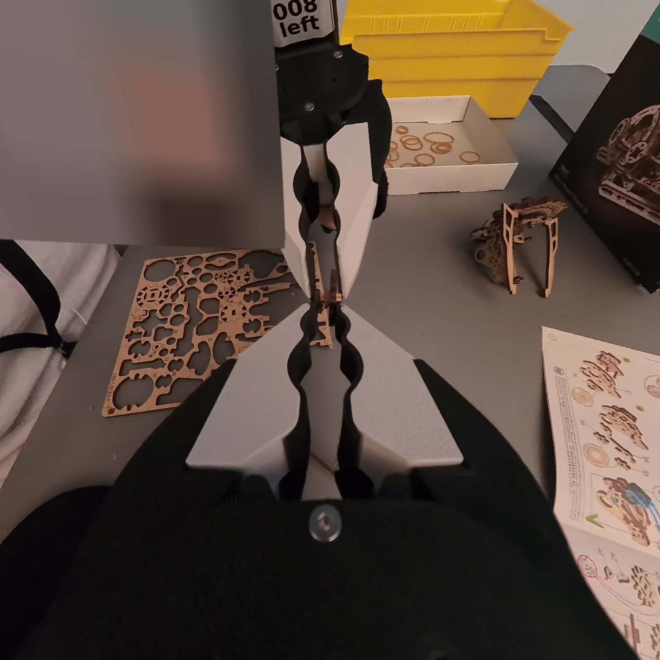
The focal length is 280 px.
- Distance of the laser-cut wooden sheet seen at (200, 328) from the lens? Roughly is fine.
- 10 inches
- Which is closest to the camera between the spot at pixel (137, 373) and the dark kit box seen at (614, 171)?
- the spot at pixel (137, 373)
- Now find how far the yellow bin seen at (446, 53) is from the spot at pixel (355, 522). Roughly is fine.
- 21 inches
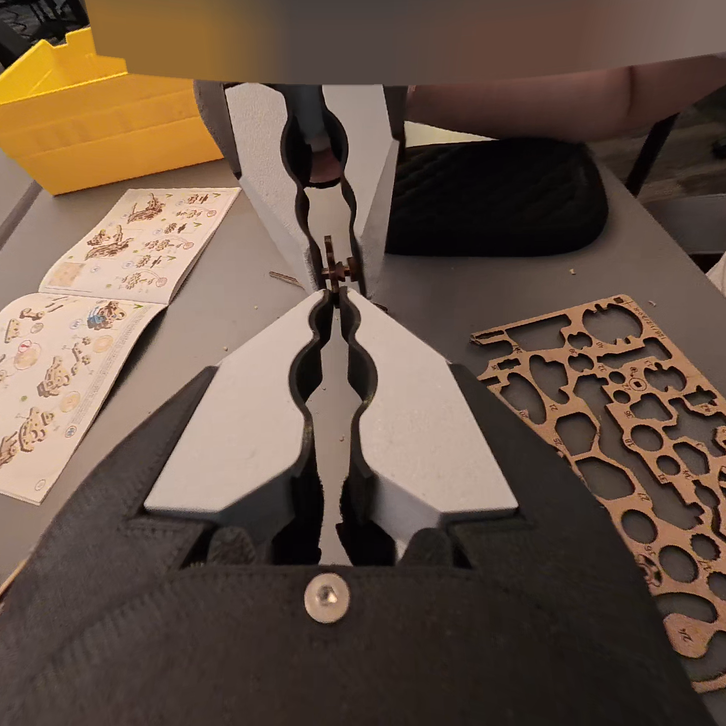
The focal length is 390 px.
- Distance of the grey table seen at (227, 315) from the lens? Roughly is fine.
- 11 inches
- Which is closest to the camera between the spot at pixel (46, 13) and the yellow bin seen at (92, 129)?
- the yellow bin seen at (92, 129)
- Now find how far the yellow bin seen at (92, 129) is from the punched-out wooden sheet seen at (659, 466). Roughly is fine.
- 21 inches
